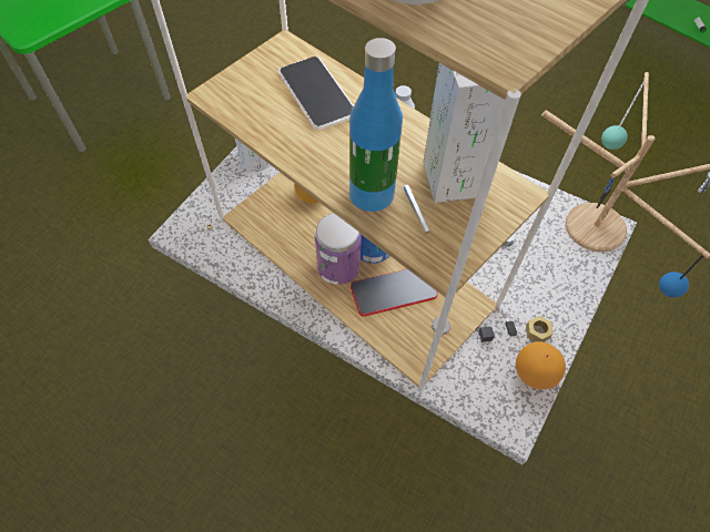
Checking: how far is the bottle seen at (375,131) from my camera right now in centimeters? 64.5 centimetres
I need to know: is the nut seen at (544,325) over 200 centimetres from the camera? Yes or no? No
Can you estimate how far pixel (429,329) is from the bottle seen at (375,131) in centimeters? 47.0 centimetres
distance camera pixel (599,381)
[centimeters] 166.5 centimetres
